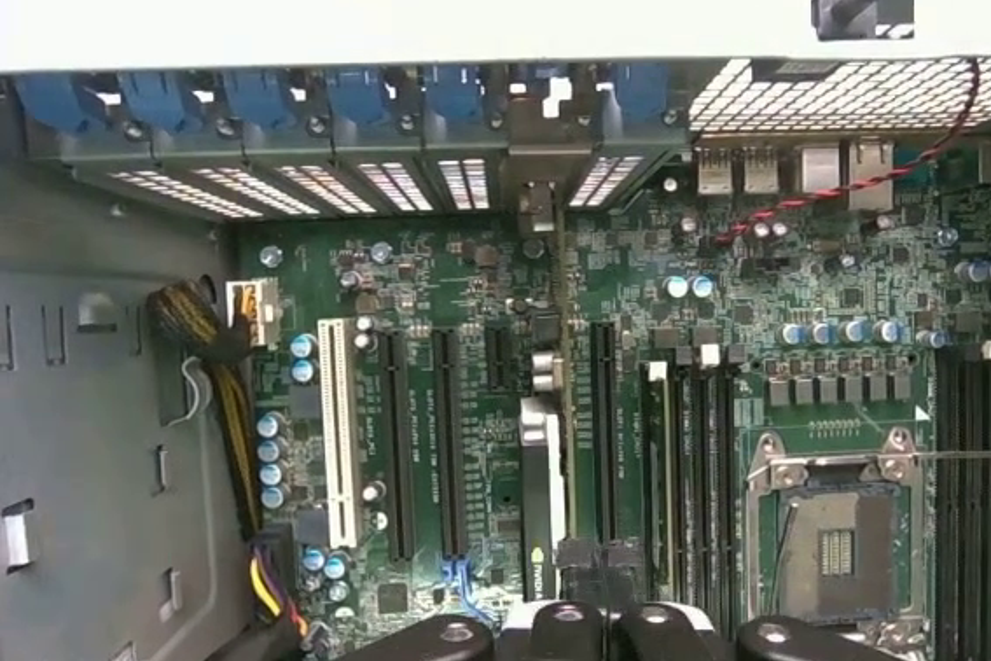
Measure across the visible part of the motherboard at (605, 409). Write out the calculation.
True span ≈ 27.6 cm
Endpoints: (257, 414), (937, 405)
Apparent span = √((937 - 257)² + (414 - 405)²) = 680 px
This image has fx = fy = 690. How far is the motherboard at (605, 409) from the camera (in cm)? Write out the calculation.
Distance = focal length × true span / apparent span = 690 × 27.6 / 680 = 28.0 cm
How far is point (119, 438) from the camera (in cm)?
18.7
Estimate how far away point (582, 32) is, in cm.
11.9
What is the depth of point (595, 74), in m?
0.16
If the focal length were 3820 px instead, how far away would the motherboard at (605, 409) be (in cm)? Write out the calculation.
Distance = focal length × true span / apparent span = 3820 × 27.6 / 680 = 155.0 cm
